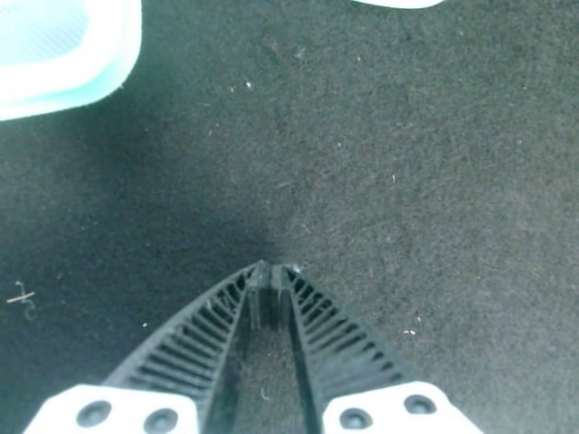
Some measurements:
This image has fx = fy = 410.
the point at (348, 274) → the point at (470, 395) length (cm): 6.3
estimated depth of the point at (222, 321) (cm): 10.6
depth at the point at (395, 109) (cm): 16.4
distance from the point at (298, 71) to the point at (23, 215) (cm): 12.1
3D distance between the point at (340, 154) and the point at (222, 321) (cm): 8.5
